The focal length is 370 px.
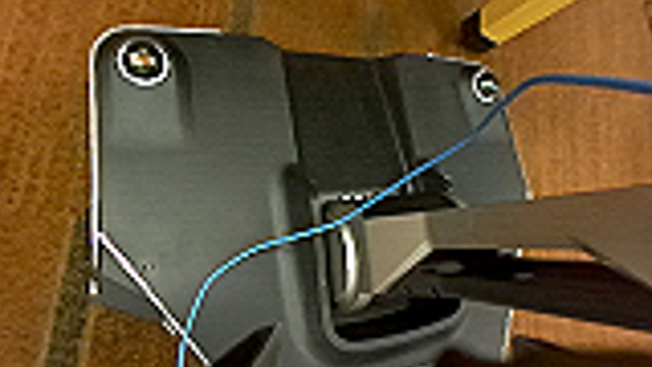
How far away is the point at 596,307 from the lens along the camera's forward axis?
0.652 ft

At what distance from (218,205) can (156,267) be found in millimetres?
87

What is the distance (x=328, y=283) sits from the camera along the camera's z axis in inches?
15.97

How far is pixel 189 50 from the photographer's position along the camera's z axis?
448 millimetres

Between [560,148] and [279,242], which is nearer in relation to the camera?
[279,242]

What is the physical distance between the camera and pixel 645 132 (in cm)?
141.0

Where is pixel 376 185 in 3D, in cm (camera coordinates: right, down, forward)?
(7.4, 0.3, 53.5)

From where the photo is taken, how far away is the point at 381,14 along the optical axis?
935mm

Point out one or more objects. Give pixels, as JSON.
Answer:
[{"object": "blue cable", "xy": [323, 230]}]

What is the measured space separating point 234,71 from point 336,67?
0.18m

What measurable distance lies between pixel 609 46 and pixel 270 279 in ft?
5.28

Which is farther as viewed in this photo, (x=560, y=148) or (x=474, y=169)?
(x=560, y=148)

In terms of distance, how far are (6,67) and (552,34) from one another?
1.46 m

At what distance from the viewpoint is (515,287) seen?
0.24 meters

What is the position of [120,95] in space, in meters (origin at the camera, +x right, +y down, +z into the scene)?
(-0.223, -0.095, 0.403)

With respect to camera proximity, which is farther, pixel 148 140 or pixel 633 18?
pixel 633 18

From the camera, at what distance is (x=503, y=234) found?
239 millimetres

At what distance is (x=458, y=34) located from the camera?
1.03m
